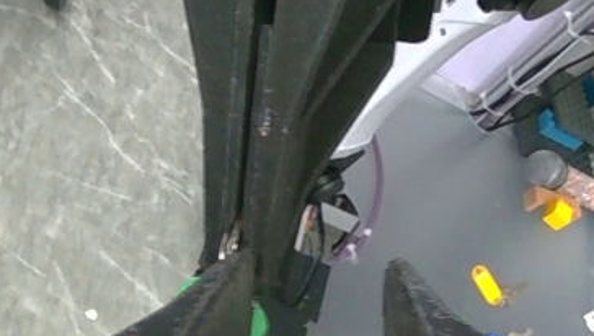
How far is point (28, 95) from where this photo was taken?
0.68m

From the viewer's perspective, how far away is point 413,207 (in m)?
0.81

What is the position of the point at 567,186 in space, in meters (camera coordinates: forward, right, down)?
(0.890, 0.350, 0.024)

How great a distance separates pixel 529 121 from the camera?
0.95 metres

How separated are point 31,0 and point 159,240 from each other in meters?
0.28

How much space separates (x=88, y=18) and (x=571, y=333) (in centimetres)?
65.6

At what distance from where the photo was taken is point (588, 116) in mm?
962

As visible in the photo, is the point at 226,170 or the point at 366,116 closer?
the point at 226,170

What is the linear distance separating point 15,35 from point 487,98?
1.868ft

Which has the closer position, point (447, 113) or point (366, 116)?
point (366, 116)

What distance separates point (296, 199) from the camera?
163 millimetres

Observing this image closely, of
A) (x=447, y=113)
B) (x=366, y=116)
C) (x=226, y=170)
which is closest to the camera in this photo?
(x=226, y=170)

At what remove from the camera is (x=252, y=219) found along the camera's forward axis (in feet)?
0.51

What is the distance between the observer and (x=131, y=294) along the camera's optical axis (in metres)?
0.63

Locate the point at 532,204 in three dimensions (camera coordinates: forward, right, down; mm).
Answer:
(890, 305, 47)

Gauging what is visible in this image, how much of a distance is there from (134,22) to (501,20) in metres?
0.43

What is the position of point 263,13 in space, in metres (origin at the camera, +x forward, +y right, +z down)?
(0.145, -0.007, -0.031)

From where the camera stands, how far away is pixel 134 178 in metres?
0.68

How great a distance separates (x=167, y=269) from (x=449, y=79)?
1.574 ft

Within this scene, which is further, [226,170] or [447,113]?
[447,113]

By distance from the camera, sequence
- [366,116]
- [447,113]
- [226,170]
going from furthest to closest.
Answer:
[447,113], [366,116], [226,170]

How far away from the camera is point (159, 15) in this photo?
31.37 inches

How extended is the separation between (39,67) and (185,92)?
0.14 metres
